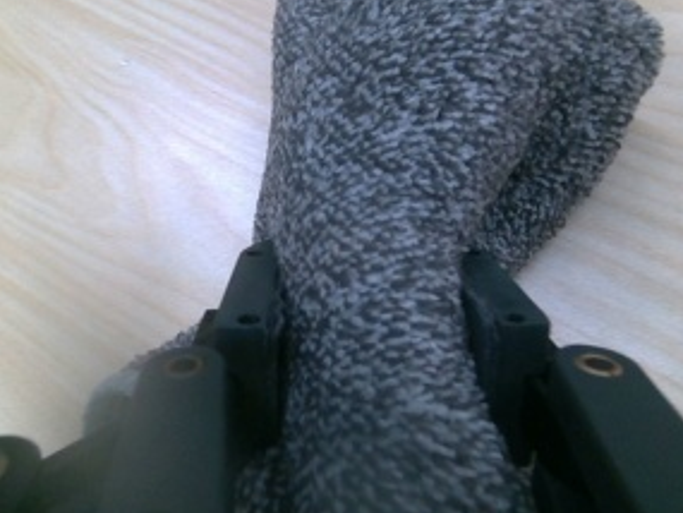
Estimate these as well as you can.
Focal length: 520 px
Is pixel (573, 92) at a shallower depth than pixel (29, 20)?
Options: Yes | No
Answer: Yes
Distance of the cloth located at (406, 178) from the lens?
Options: 22.2 centimeters | 8.1 centimeters | 13.5 centimeters | 4.9 centimeters
Answer: 8.1 centimeters
checking depth order, pixel (595, 200) or pixel (494, 44) nearer the camera?
Options: pixel (494, 44) | pixel (595, 200)
Answer: pixel (494, 44)
For my depth test, please say which of pixel (482, 41) and pixel (164, 106) is the farther object.
Options: pixel (482, 41) | pixel (164, 106)
Answer: pixel (164, 106)
